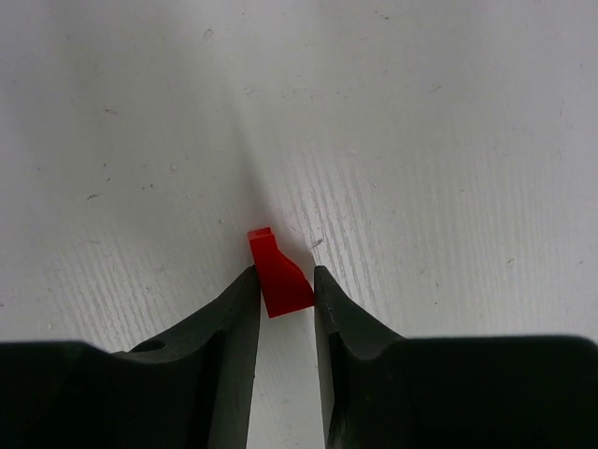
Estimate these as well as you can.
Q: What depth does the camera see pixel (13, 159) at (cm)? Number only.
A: 12.9
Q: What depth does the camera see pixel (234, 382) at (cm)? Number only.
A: 8.9
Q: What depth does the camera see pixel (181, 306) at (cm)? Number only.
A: 14.9
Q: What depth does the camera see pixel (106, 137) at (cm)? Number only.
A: 13.3
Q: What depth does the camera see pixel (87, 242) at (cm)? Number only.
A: 13.8
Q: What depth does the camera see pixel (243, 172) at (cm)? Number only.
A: 14.4
